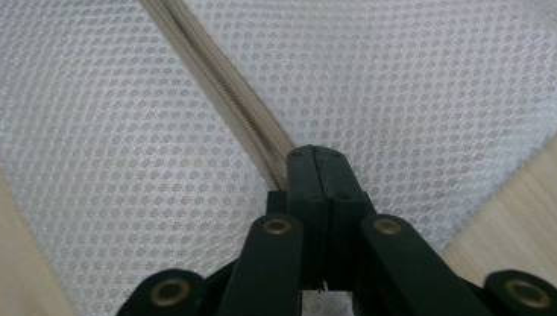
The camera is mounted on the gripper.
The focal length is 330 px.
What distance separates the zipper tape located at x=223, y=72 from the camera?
about 12.3 cm
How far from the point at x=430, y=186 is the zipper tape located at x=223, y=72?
about 8.4 cm
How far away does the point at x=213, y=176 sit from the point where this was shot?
about 11.4 cm
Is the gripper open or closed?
It appears closed.
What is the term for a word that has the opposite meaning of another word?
An antonym.
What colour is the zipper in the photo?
The zipper is a beige or tan colour.
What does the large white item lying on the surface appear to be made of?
It appears to be made of a mesh fabric.
